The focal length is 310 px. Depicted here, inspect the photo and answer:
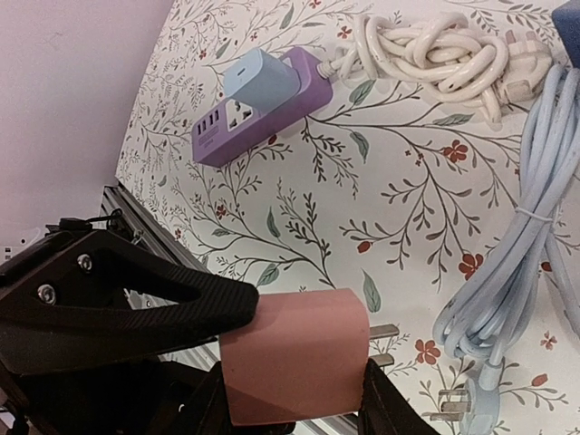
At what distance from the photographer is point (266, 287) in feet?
0.89

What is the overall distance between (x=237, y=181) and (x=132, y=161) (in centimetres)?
31.4

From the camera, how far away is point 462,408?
5.70 inches

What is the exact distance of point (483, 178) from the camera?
0.539 ft

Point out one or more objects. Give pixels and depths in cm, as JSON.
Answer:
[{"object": "purple power strip", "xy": [258, 107], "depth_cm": 23.2}, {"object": "pink plug", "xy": [294, 353], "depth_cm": 7.9}]

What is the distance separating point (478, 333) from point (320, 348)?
130 mm

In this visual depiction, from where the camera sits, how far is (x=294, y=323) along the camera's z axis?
0.267 feet

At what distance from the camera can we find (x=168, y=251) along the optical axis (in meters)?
0.39

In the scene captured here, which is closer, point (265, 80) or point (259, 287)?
point (265, 80)

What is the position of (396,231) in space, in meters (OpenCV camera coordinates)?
(0.071, 0.011, 0.200)

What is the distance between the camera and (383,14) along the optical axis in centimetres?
21.3

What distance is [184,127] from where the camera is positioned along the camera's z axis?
39.1 cm

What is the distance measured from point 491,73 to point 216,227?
286mm

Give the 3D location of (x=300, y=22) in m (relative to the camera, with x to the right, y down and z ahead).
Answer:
(0.009, -0.196, 0.271)

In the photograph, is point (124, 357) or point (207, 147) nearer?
point (124, 357)

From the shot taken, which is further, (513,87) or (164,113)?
(164,113)

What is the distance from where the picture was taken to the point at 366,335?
0.271ft

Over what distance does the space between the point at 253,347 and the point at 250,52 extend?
0.652 feet
